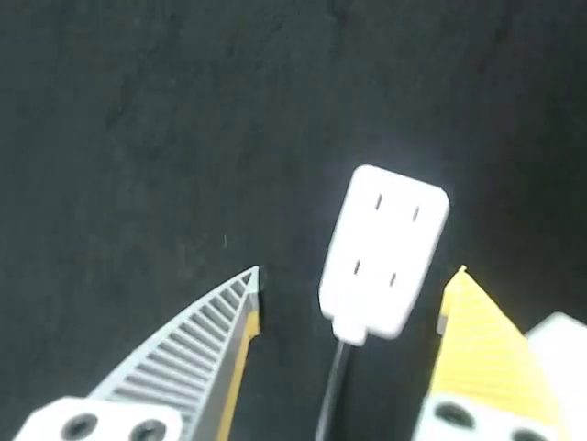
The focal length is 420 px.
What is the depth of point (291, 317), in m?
0.15
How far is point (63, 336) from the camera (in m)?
0.16
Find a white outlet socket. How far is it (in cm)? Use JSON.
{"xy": [384, 247], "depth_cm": 12.8}
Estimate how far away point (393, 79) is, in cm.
14.0
